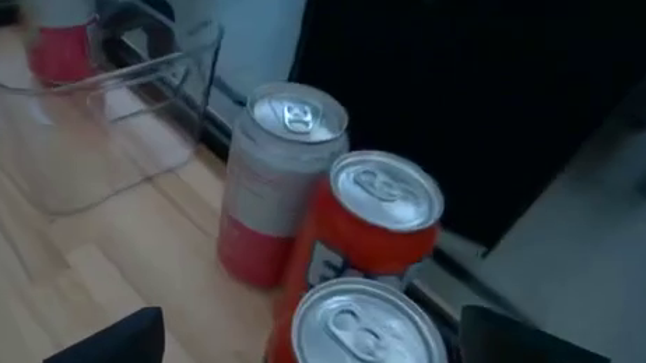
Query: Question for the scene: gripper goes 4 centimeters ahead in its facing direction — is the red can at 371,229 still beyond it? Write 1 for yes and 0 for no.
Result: 1
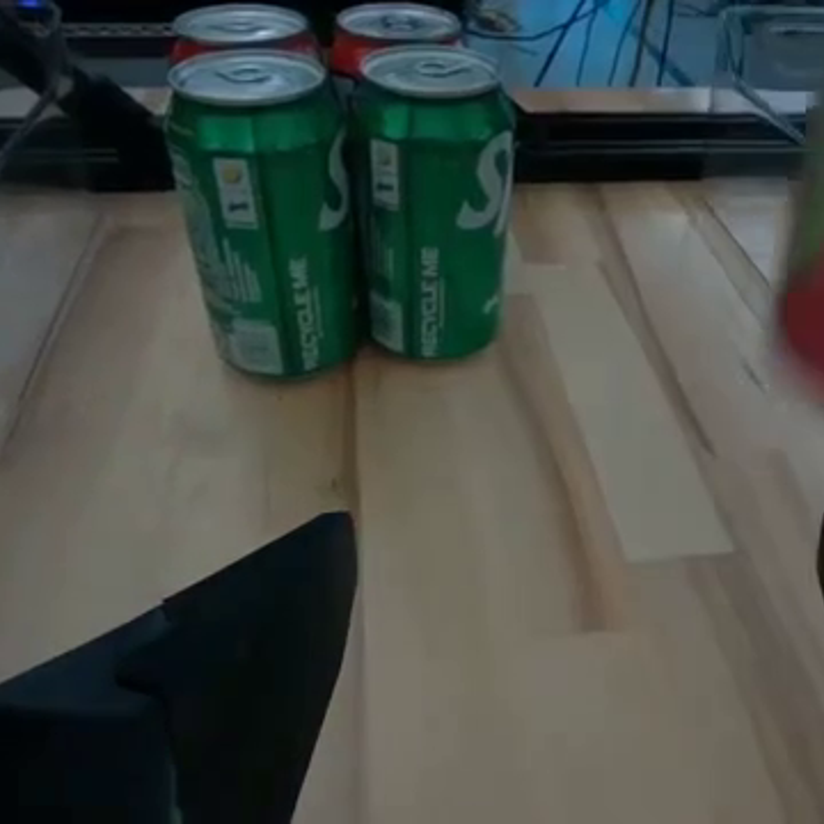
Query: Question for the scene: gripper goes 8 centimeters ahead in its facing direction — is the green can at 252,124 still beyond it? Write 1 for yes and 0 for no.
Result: 1
